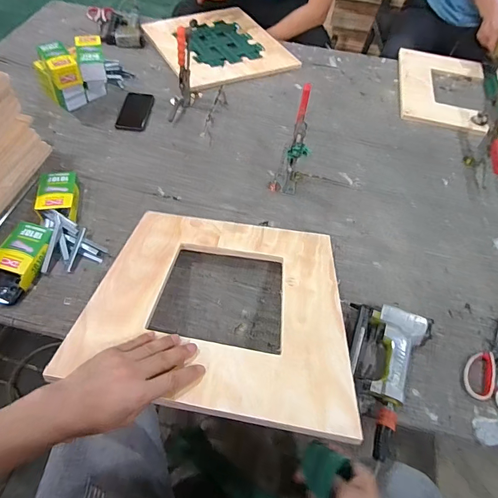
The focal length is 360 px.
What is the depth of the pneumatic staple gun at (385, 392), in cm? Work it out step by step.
Edges: (383, 305), (383, 462)
Physical size across the line of sight: about 26.6 cm
Size in the image = 462 - 305 = 157 px
Depth = focal length * physical size / size in the image = 360 * 26.6 / 157 = 61.0 cm
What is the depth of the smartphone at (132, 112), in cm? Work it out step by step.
Edges: (141, 93), (128, 131)
Physical size across the line of sight: about 11.4 cm
Size in the image = sqrt((141 - 128)^2 + (131 - 93)^2) = 40 px
Depth = focal length * physical size / size in the image = 360 * 11.4 / 40 = 102.6 cm
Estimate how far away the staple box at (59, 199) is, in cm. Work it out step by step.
Edges: (72, 171), (72, 221)
Physical size across the line of sight: about 10.9 cm
Size in the image = 221 - 171 = 50 px
Depth = focal length * physical size / size in the image = 360 * 10.9 / 50 = 78.5 cm
